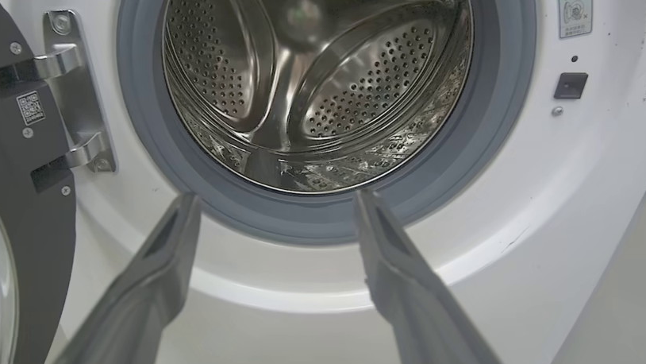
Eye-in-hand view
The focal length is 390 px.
closer to camera (point (50, 0) vs point (464, 249)): point (50, 0)
depth to point (642, 300): 78 centimetres
depth order point (563, 23) vs point (220, 348) - farther: point (220, 348)
distance camera to point (501, 59): 33 centimetres
point (464, 249)–point (563, 23) distance: 23 centimetres
distance point (259, 301) to point (50, 0): 34 centimetres
point (259, 301) distance from viewpoint: 43 centimetres
distance from point (501, 59) to point (220, 348): 43 centimetres
